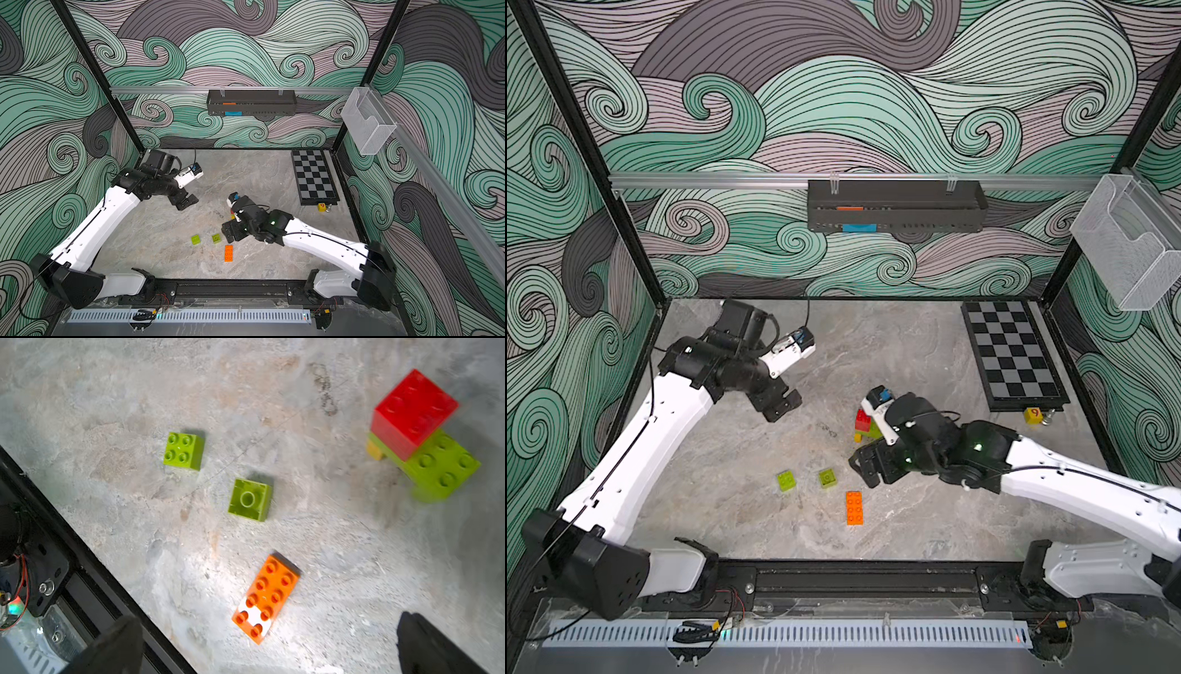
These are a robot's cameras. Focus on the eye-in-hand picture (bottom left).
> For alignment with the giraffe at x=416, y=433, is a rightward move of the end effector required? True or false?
true
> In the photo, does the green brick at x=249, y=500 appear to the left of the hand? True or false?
true
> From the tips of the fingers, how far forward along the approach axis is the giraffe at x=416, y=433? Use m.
0.084 m
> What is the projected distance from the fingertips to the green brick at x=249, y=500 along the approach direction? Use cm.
15.8 cm
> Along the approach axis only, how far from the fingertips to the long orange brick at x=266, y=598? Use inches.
4.4 in
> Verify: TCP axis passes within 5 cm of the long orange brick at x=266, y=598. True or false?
false
